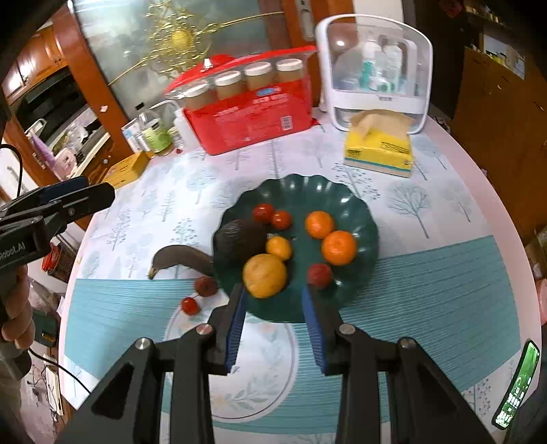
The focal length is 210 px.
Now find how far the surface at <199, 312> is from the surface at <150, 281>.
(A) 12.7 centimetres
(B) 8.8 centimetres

A

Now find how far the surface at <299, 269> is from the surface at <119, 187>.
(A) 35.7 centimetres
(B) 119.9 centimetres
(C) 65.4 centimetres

C

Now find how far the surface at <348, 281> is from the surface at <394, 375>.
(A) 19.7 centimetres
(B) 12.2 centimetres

A

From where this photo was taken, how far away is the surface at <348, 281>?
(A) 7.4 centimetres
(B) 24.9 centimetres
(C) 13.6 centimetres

B

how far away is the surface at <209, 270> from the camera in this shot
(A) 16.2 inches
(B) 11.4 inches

B

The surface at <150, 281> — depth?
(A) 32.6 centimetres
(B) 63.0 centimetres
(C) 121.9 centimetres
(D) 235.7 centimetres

A

